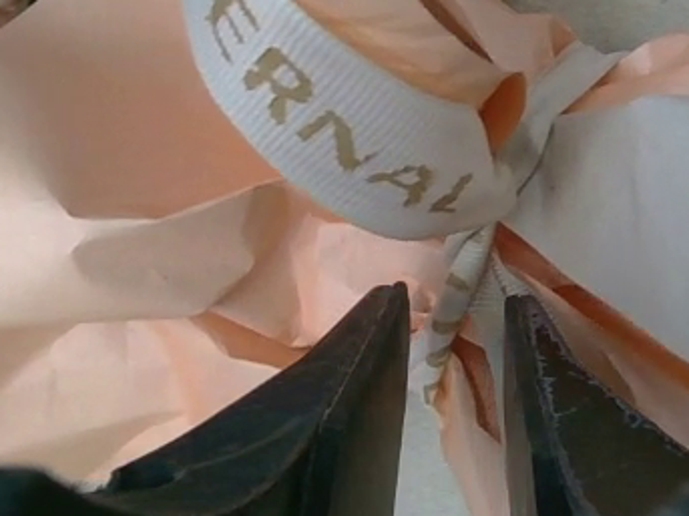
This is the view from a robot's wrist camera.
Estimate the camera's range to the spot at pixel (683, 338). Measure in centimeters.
9.3 centimeters.

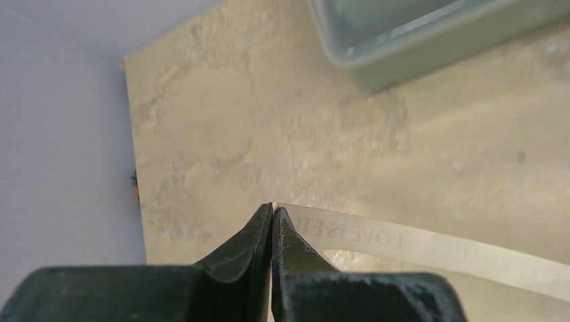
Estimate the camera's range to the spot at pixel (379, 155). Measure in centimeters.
31.8 centimeters.

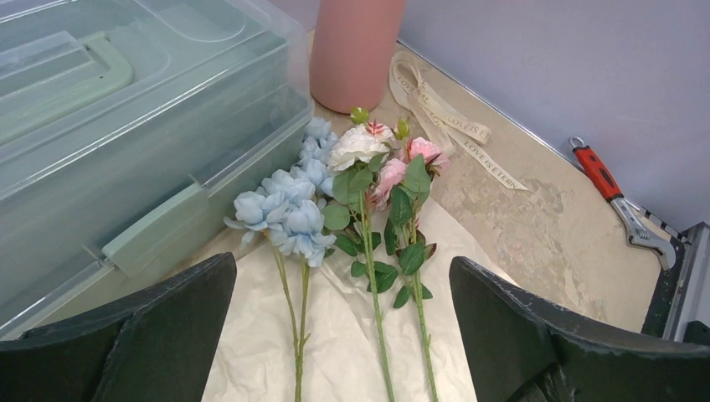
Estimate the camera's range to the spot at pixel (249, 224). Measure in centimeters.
38.7 centimeters.

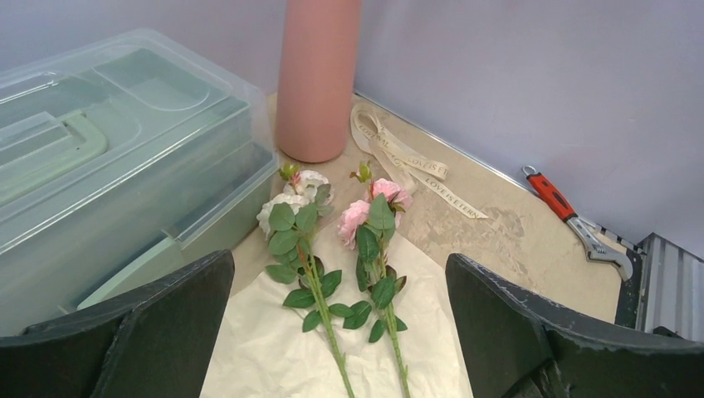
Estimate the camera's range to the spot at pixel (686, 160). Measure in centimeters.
54.5 centimeters.

